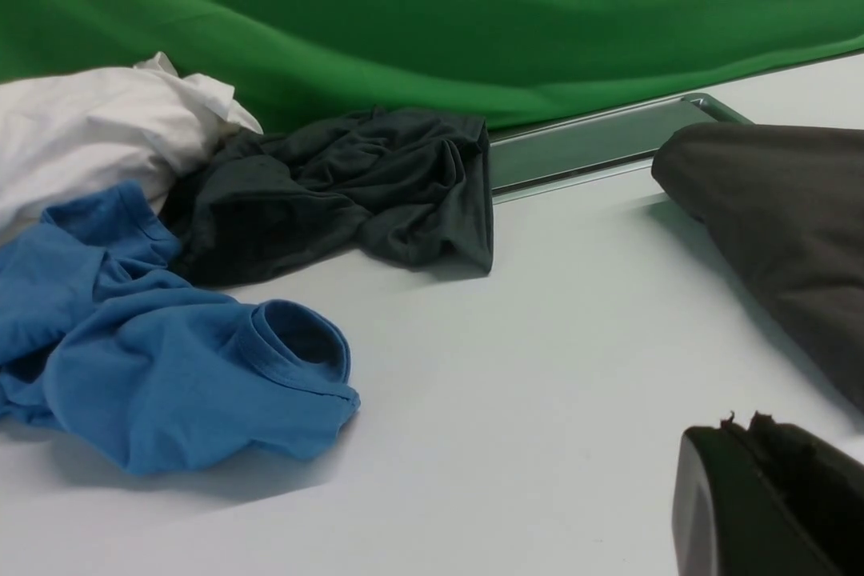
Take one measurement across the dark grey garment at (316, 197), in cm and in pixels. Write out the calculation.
Physical size ~ 23.9 cm
Endpoints: (166, 205), (490, 188)
Size in the image = sqrt((490 - 166)**2 + (205 - 188)**2) = 324 px
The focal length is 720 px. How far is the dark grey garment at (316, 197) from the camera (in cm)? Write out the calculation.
Depth = focal length * physical size / size in the image = 720 * 23.9 / 324 = 53.1 cm
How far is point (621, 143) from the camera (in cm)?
59.1
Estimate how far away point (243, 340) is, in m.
0.37
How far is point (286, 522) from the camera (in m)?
0.32
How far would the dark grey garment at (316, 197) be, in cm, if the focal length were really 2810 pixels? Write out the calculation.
Depth = focal length * physical size / size in the image = 2810 * 23.9 / 324 = 207.3 cm
